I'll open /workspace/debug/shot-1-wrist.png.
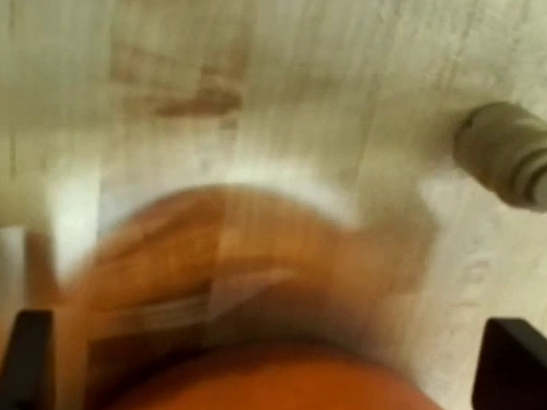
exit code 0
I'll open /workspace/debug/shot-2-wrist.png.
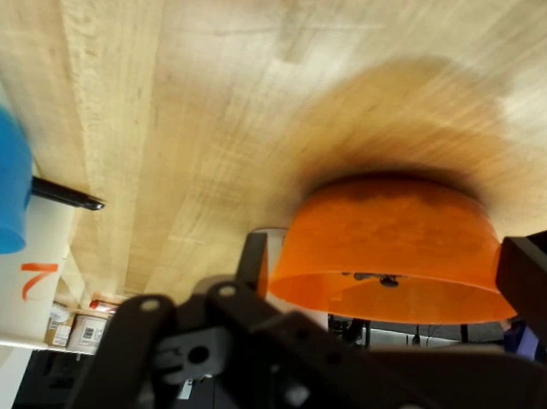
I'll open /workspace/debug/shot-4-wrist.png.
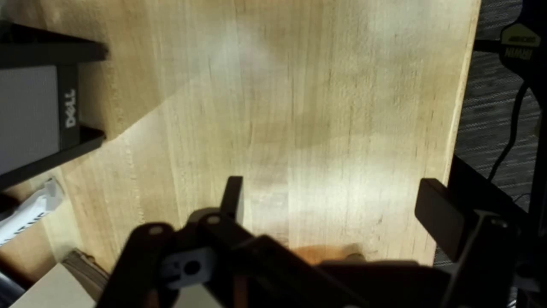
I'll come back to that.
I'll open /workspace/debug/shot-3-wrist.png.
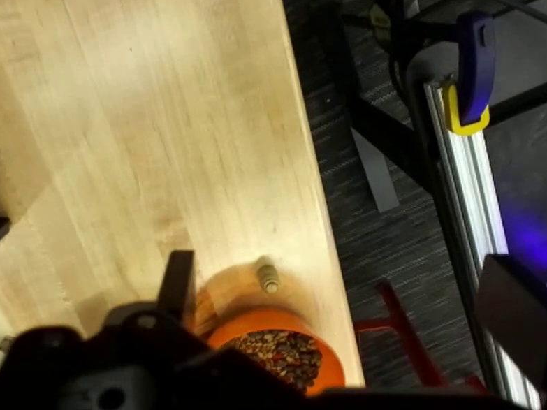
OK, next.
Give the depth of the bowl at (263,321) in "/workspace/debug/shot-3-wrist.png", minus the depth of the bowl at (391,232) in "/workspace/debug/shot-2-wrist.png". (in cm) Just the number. 22.5
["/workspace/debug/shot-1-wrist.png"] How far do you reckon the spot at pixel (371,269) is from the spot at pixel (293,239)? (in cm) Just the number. 2.0
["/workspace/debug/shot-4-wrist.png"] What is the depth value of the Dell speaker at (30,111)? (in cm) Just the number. 14.2
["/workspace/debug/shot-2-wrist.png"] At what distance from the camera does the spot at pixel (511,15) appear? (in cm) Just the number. 10.0
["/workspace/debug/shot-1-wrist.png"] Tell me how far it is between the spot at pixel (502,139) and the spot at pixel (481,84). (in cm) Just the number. 1.4
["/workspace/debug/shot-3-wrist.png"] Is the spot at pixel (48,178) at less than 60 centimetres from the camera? Yes.
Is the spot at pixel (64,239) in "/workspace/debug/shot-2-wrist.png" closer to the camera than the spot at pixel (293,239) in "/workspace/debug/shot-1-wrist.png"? No.
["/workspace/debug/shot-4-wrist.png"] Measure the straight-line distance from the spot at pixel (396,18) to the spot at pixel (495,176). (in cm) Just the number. 122.3
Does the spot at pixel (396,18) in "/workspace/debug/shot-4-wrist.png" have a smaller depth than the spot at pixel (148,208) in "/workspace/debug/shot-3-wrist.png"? Yes.
